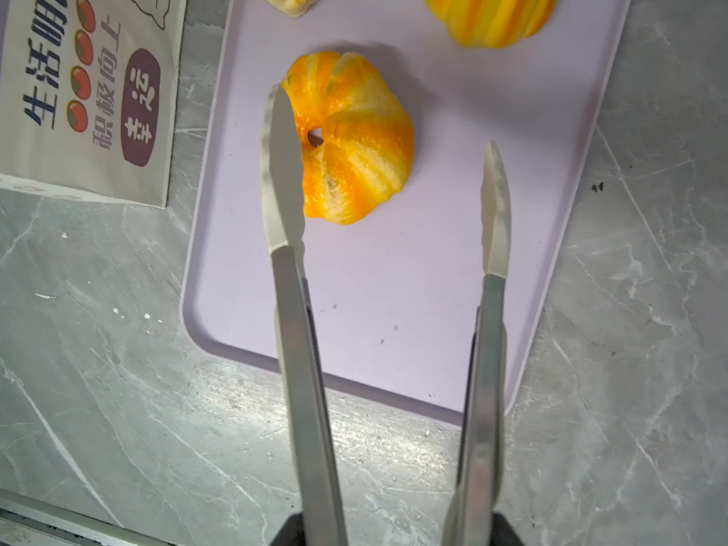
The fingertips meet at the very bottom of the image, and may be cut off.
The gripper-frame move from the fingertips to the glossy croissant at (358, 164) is 1.9 cm left, 5.7 cm up and 20.0 cm forward.
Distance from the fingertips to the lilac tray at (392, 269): 21.8 cm.
